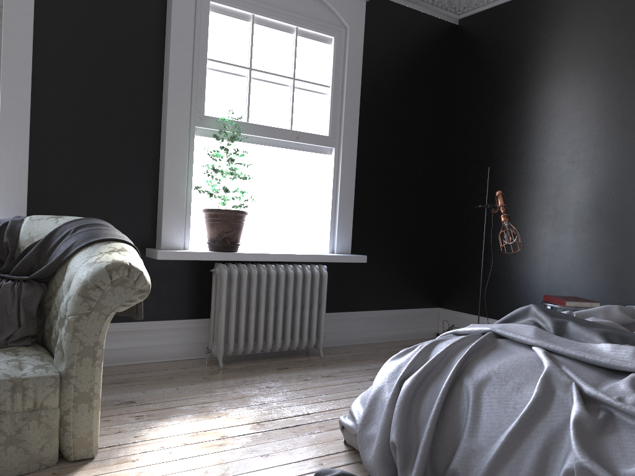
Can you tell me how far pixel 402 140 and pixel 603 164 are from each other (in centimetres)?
191

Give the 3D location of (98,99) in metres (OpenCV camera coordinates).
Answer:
(-1.62, -1.11, 4.07)

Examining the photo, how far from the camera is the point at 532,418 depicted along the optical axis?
2052 mm

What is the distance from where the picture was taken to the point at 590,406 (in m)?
1.97

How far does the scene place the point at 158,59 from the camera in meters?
4.30

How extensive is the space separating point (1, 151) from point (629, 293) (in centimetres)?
480

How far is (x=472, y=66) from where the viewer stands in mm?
5883

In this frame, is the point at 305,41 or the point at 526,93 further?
the point at 526,93

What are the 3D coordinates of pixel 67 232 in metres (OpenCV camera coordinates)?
(-1.38, -0.09, 3.02)

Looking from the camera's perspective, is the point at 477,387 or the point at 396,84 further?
the point at 396,84

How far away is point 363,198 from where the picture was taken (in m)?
5.50

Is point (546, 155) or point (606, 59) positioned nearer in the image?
point (606, 59)

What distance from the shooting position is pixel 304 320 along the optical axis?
15.6 ft

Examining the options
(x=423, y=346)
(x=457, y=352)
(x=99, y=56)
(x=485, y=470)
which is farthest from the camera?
(x=99, y=56)

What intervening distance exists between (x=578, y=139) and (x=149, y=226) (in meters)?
3.75

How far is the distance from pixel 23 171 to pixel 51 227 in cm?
86

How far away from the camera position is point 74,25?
156 inches

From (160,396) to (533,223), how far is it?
12.1ft

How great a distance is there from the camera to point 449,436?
227cm

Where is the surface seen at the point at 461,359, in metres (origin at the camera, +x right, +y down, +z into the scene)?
(0.64, 0.49, 2.43)

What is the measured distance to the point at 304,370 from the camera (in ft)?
14.4

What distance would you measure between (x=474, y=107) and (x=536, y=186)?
1197 mm

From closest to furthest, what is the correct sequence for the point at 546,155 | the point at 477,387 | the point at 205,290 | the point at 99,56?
the point at 477,387
the point at 99,56
the point at 205,290
the point at 546,155
